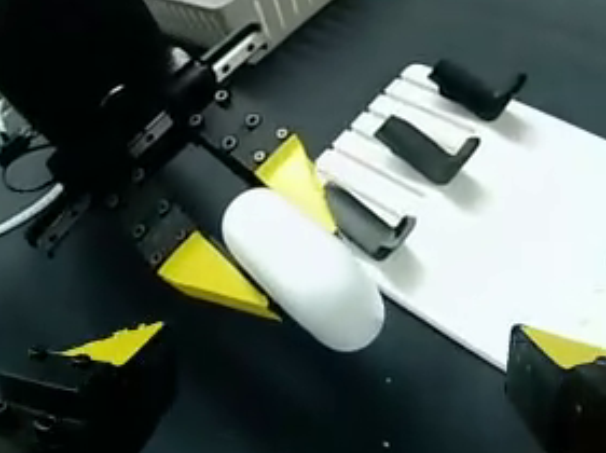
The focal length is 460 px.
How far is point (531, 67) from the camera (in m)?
0.33
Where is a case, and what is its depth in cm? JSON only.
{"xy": [303, 268], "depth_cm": 11.3}
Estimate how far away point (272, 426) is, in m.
0.22
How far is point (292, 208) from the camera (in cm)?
12.7
